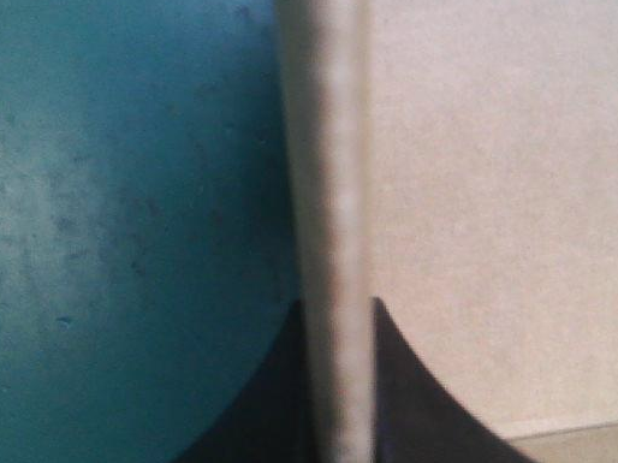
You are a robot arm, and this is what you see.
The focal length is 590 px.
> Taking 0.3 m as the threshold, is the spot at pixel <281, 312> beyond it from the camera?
Nope
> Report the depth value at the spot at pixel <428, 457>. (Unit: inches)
Approx. 2.7 in
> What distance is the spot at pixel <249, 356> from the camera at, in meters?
Approx. 0.191 m
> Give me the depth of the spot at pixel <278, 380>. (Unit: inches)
Approx. 3.5 in
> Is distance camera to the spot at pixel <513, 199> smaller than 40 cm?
Yep
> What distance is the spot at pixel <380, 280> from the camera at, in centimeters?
Approx. 18.1 cm
